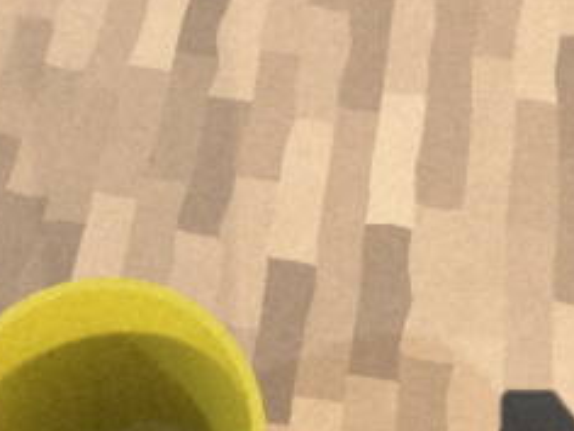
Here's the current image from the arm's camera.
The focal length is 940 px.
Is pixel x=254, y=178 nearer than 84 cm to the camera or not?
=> Yes.
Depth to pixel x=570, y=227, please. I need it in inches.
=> 13.7
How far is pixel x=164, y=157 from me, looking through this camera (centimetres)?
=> 35.9
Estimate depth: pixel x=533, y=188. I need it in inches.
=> 13.9
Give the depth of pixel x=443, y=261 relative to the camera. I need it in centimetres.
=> 34.3
